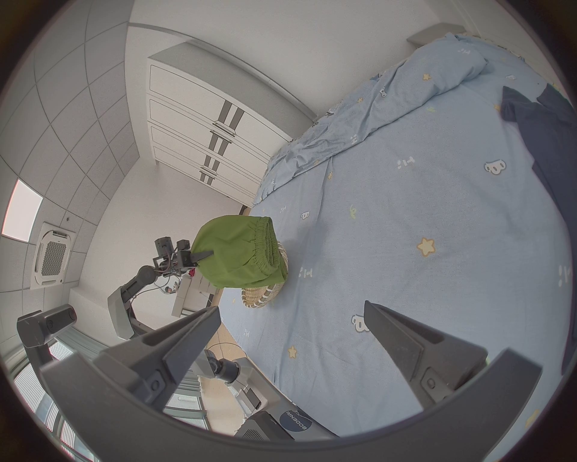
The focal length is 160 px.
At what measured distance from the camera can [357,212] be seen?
1.372 feet

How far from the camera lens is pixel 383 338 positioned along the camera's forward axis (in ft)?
0.201

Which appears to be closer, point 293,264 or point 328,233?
point 328,233

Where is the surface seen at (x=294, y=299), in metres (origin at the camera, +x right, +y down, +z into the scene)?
(0.020, 0.216, 0.470)

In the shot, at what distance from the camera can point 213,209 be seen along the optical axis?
322.8cm

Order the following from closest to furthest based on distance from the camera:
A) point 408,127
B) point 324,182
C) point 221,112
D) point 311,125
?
point 408,127 → point 324,182 → point 221,112 → point 311,125

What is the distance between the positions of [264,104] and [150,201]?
3.066 metres

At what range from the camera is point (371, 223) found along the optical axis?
14.42 inches

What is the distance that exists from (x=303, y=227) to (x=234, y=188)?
1897 mm

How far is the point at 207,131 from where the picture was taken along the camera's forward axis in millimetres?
1291

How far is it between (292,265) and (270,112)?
129.3 centimetres

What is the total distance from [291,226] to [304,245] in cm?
16.0

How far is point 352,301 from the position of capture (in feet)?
1.060

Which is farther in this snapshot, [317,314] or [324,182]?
[324,182]

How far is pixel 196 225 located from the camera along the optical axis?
9.876ft

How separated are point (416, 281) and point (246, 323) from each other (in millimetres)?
681

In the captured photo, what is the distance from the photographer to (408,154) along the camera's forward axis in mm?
334

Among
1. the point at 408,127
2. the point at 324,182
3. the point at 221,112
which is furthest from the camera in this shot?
the point at 221,112

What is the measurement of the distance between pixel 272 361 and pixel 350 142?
0.853 m

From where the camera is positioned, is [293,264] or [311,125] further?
[311,125]

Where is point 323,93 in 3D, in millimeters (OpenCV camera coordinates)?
(341, -1325, 1169)

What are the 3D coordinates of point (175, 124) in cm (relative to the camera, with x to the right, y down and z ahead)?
(-119.1, -113.1, 121.4)

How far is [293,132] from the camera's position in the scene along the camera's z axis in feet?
4.076
